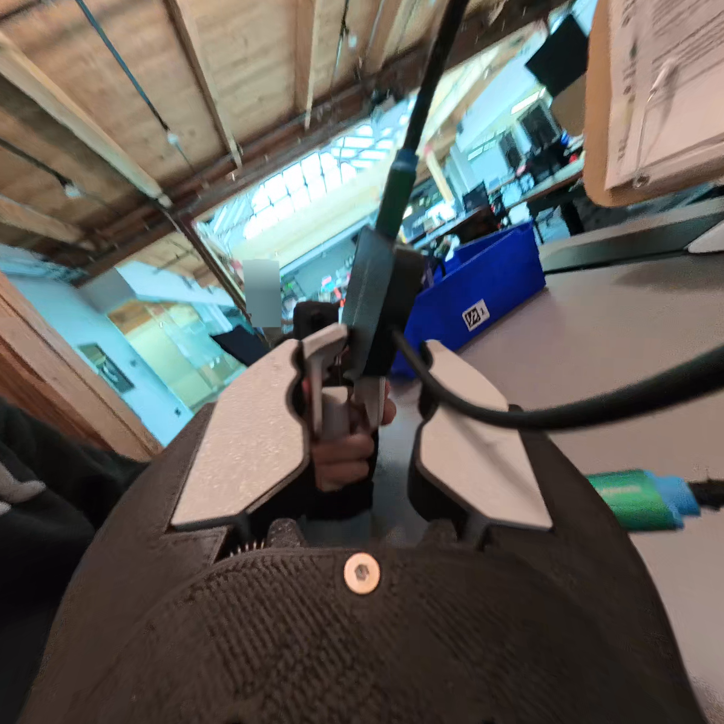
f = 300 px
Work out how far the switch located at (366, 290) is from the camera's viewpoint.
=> Approximately 139 mm.
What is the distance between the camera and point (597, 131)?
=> Roughly 328 mm.
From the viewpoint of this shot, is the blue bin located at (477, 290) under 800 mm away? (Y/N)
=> Y.
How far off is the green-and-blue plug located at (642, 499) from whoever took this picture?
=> That's 75 mm.
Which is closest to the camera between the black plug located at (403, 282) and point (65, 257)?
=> The nearer one is the black plug located at (403, 282).
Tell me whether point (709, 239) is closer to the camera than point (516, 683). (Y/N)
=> N.
